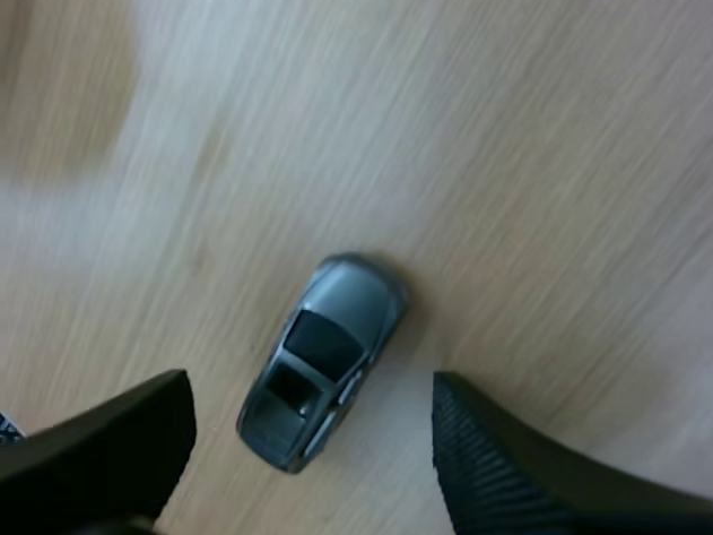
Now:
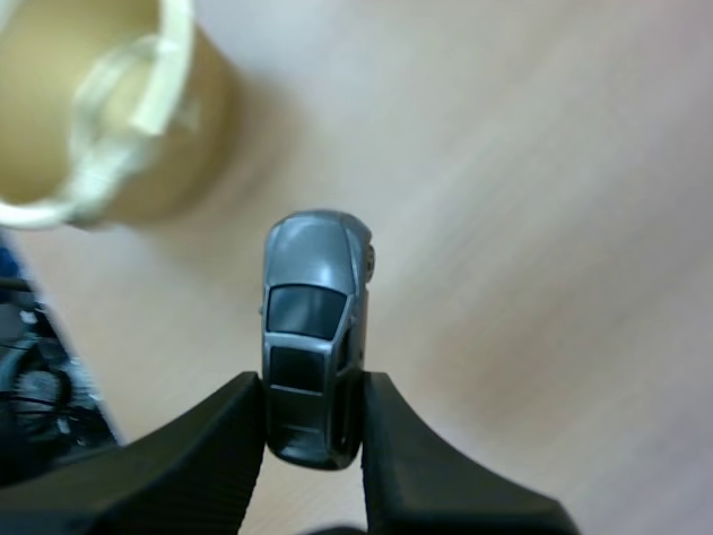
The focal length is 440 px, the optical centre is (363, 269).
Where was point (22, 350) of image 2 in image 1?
hidden
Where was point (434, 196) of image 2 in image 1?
[385, 33]
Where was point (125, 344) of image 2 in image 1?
[93, 311]
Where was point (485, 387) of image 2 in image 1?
[497, 271]
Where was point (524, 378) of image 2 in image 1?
[548, 247]
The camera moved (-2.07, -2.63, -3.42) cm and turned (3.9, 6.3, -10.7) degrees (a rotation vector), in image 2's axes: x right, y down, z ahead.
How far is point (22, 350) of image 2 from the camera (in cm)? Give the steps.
In image 1: hidden, so can't triangulate
Estimated depth ≈ 79.1 cm
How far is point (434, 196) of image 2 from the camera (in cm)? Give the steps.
In image 1: (385, 33)
Lens distortion: small
With the camera's turn undone = (385, 33) rotated by (-3.9, -6.3, 10.7) degrees = (376, 74)
Parallax in y = 74 − 196 = -122 px
Pixels from centre = 74 − 269 = -195 px
Depth = (focal length × move down − pixels from centre × move ahead) / parallax = (440 × (-2.63) − (-195) × (-3.42)) / (-122) = (-1157.2 − 666.9) / (-122) = -1824.1 / (-122) = 15.0 cm
